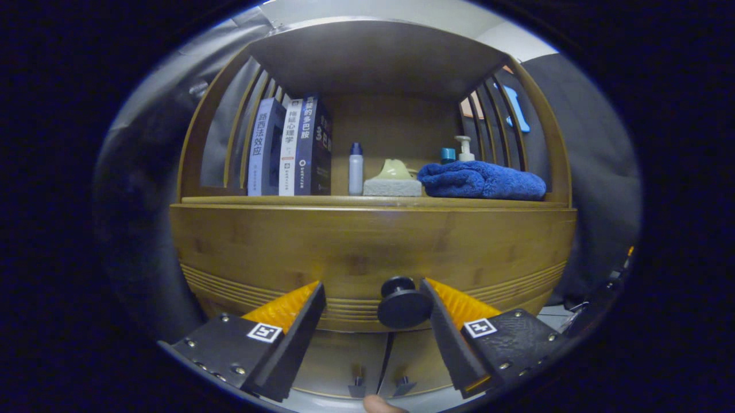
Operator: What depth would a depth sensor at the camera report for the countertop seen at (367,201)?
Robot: 14.2 centimeters
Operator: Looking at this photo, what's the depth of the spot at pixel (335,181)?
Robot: 49.5 centimeters
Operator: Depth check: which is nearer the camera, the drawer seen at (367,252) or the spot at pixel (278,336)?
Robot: the spot at pixel (278,336)
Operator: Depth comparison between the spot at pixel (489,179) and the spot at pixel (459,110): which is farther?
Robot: the spot at pixel (459,110)
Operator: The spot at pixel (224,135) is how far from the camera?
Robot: 43.0 centimeters
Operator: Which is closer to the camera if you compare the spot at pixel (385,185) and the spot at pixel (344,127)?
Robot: the spot at pixel (385,185)
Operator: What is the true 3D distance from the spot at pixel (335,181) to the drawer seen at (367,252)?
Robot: 39.3 centimeters
